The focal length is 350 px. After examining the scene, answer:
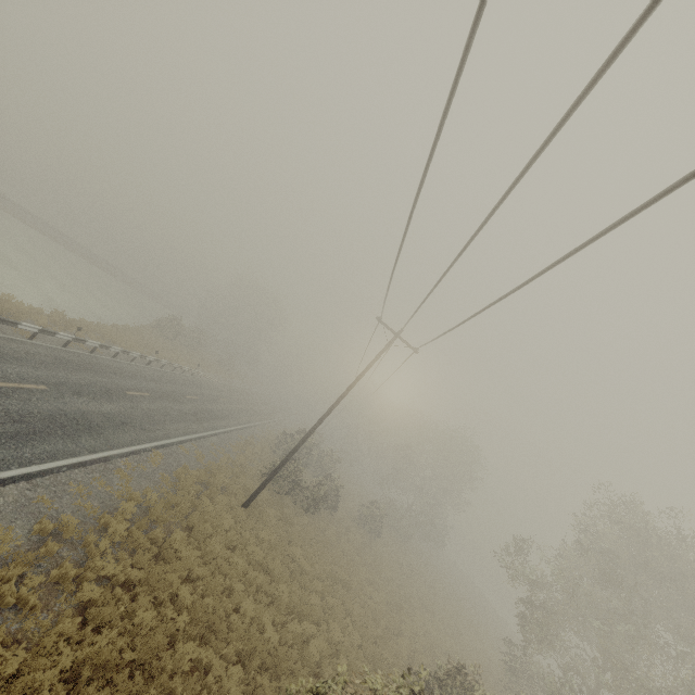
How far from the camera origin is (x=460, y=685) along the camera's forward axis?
39.5ft

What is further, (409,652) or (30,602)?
(409,652)

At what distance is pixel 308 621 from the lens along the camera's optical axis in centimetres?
1287

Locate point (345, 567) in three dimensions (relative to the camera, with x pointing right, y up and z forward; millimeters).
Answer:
(-90, -12093, 19109)

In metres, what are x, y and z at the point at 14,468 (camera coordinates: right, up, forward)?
(-8.79, -3.20, 9.18)

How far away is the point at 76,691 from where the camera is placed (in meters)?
5.91

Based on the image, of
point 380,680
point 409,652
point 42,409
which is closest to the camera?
point 380,680

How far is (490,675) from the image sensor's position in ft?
71.6

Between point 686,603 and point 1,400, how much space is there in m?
30.6

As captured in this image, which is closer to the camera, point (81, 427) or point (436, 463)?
point (81, 427)

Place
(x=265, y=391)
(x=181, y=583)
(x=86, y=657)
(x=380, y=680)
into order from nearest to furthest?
1. (x=86, y=657)
2. (x=380, y=680)
3. (x=181, y=583)
4. (x=265, y=391)

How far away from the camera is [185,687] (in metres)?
7.60

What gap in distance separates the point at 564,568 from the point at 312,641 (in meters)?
14.9

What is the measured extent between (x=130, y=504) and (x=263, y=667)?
6.01 meters

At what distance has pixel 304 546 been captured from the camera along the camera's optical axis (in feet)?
60.7

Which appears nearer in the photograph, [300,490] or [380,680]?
[380,680]

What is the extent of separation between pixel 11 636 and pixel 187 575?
5.22 meters

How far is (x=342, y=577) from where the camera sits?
59.5 ft

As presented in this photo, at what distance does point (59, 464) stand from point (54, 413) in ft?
8.97

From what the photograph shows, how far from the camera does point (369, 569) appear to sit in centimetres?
2311

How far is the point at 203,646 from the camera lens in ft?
29.3
